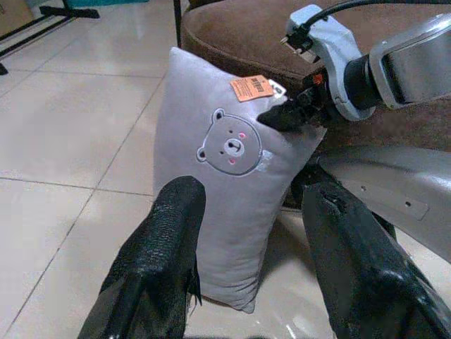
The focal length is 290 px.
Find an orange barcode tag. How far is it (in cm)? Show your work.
Location: (251, 87)
Endpoints: (235, 91), (269, 84)
Span in pixels = sqrt((269 - 235)**2 + (91 - 84)**2) = 35 px
Real span ~ 4.8 cm
Distance from the camera = focal length * real span / span in pixels = 290 * 4.8 / 35 = 39.8 cm
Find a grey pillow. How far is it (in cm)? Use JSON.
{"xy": [210, 139], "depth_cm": 39.4}
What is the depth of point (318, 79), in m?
0.294
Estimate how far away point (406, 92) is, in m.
0.235
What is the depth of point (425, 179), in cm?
26.9
